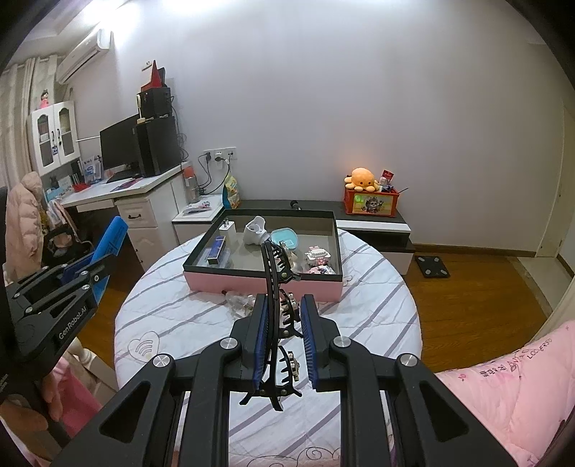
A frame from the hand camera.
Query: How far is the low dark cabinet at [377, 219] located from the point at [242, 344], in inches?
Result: 52.7
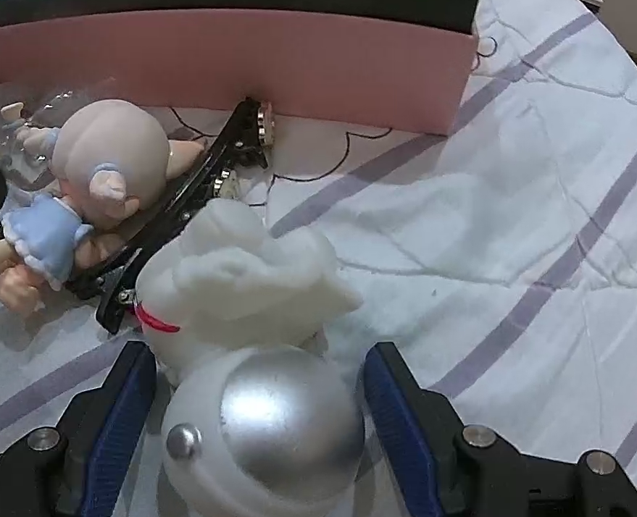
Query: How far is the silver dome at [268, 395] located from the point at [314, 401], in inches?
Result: 0.4
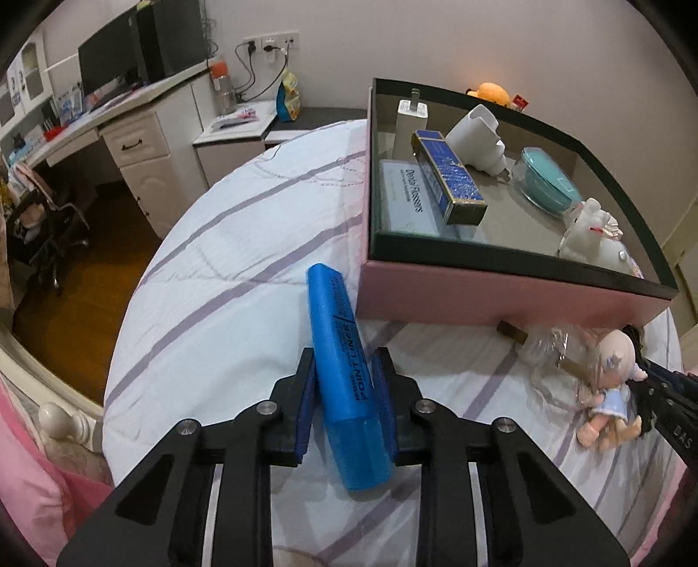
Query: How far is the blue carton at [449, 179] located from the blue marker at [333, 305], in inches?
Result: 3.3
